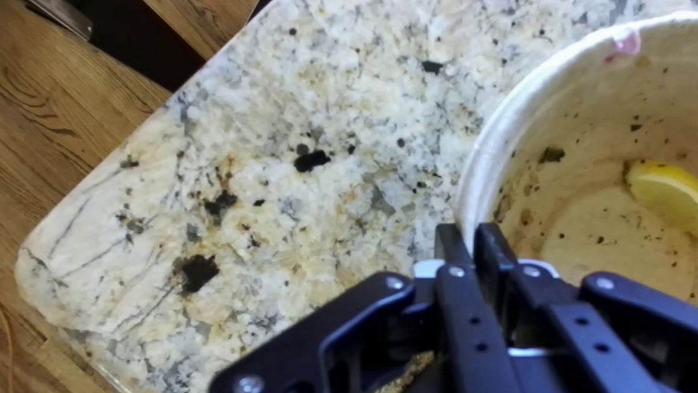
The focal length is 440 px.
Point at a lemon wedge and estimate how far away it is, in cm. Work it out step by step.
Position in the image: (680, 200)
Edge pixels: (665, 221), (694, 176)
Size in the image = sqrt((694 - 665)^2 + (221 - 176)^2) = 54 px
Actual size ≈ 2.5 cm
Distance = focal length * actual size / size in the image = 440 * 2.5 / 54 = 20.4 cm
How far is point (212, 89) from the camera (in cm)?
21.7
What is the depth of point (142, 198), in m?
0.217
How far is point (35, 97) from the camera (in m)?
1.083
